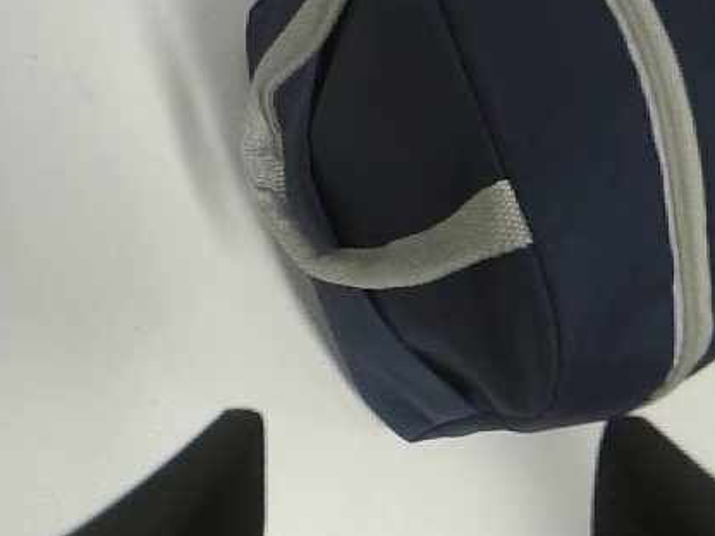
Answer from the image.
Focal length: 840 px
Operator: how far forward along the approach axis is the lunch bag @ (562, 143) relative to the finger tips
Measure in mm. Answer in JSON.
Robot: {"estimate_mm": 143}
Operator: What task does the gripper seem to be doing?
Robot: Reaching for a bag, perhaps to pick it up
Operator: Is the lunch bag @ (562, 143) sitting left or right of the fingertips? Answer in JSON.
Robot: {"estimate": "right"}
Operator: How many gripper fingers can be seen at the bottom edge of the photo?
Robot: Two
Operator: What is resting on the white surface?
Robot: A dark blue fabric bag
